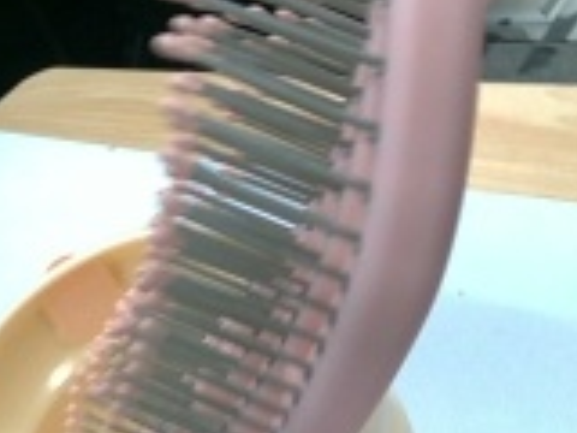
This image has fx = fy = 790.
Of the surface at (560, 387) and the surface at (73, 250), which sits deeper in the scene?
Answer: the surface at (73, 250)
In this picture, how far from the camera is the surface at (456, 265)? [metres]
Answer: 0.293 meters
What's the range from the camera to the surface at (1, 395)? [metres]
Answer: 0.179 meters
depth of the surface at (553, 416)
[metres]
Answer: 0.238 meters
